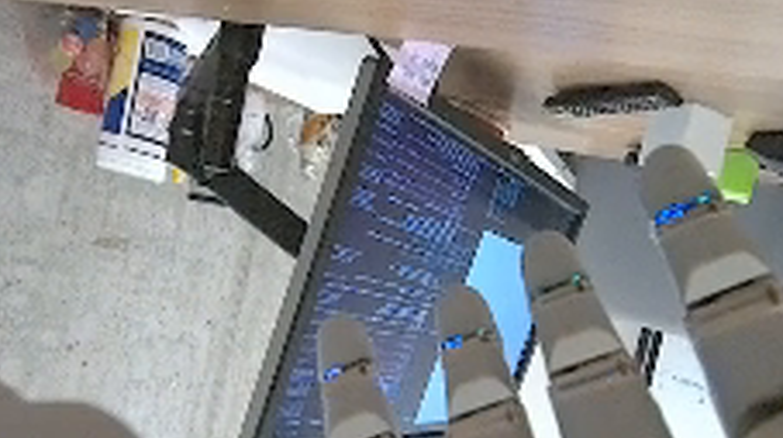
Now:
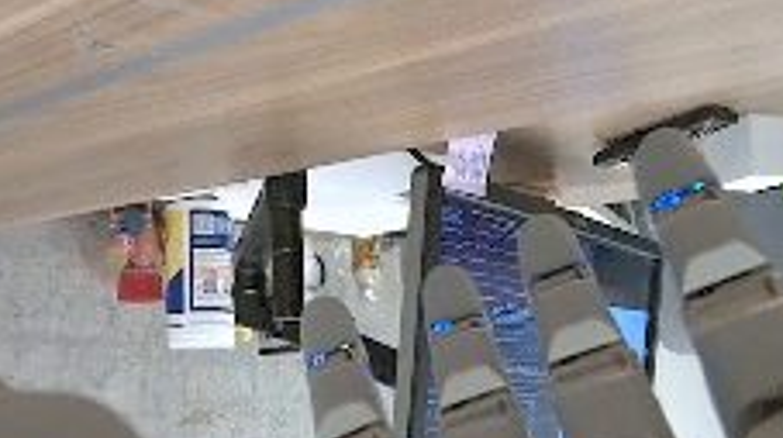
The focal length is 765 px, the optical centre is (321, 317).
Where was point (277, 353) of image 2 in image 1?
[206, 201]
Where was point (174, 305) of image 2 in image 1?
[110, 123]
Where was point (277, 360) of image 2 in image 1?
[205, 208]
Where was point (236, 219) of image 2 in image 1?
[190, 54]
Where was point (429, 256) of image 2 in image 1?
[360, 147]
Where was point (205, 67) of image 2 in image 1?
out of view
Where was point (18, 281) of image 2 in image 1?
out of view
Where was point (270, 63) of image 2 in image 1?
out of view
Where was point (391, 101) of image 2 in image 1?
out of view
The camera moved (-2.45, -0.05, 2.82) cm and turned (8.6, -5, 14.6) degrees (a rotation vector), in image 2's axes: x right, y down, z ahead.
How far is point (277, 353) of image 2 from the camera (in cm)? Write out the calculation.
Match in image 1: (206, 201)
Lens distortion: small, but non-square pixels can throw off triangulation
Depth by eye: about 166.8 cm
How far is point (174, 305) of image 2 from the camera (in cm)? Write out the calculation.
Match in image 1: (110, 123)
Lens distortion: small, but non-square pixels can throw off triangulation
Depth by eye: about 116.0 cm
